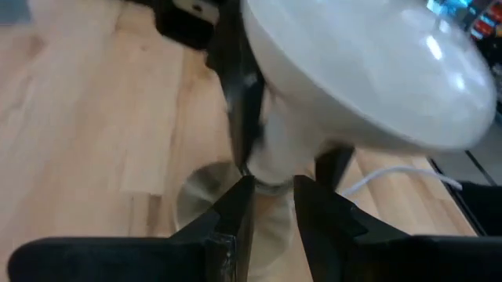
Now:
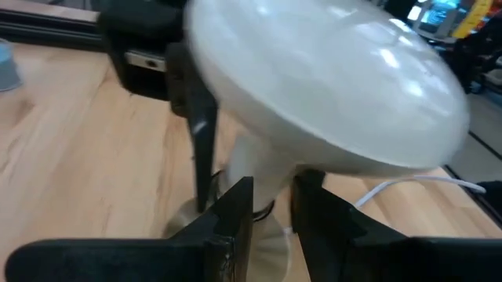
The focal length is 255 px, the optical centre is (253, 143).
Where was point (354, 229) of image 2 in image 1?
on the gripper
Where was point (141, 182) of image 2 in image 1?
[155, 138]
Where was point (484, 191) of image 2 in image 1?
[461, 188]
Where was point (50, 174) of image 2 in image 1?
[67, 117]
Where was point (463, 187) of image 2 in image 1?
[444, 182]
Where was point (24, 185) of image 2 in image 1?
[42, 124]
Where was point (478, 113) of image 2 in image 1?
hidden
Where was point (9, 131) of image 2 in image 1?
[23, 67]
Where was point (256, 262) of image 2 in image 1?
[258, 223]
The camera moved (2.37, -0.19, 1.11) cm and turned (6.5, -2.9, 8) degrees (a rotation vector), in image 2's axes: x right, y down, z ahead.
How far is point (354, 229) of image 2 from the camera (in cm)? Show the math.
In image 1: it moves with the camera, so can't triangulate
Depth ≈ 6.2 cm
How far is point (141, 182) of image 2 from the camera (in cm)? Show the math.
In image 1: (155, 138)
Lens distortion: small
Without the rotation = (155, 138) rotated by (-6.5, 2.9, -8) degrees = (171, 179)
Disparity in x = 171 − 141 = 30 px
Pixels from centre = 171 − 253 = -82 px
Depth = (focal length × move right − pixels from centre × move ahead) / disparity = (255 × 2.37 − (-82) × 1.11) / 30 = (604.35 − (-91.02)) / 30 = 695.37 / 30 = 23.2 cm
